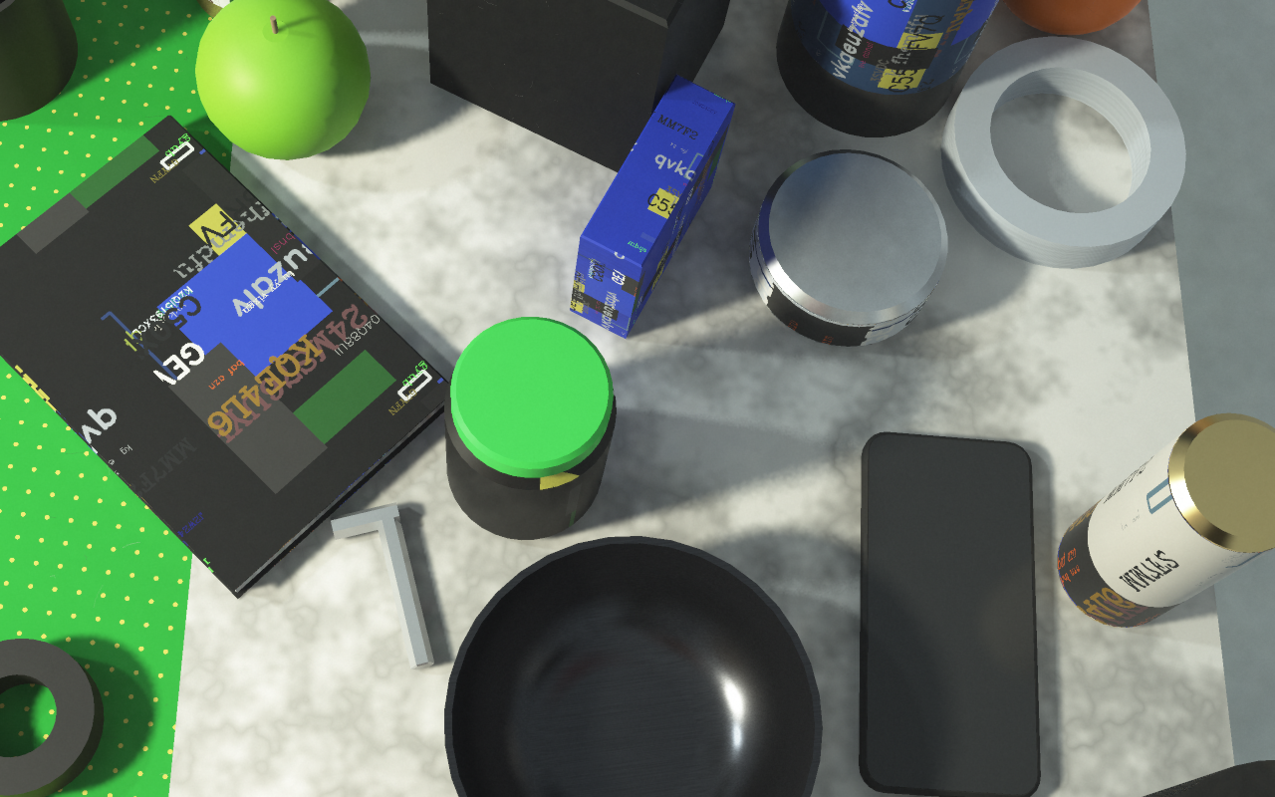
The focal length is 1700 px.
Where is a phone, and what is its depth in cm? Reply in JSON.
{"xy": [947, 618], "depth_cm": 71.9}
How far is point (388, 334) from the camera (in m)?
0.733
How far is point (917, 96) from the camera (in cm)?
77.3
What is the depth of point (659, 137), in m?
0.706
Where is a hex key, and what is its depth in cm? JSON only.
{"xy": [396, 574], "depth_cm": 70.4}
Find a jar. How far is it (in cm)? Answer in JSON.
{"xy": [528, 427], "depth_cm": 63.6}
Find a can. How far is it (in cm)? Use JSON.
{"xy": [847, 247], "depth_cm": 74.5}
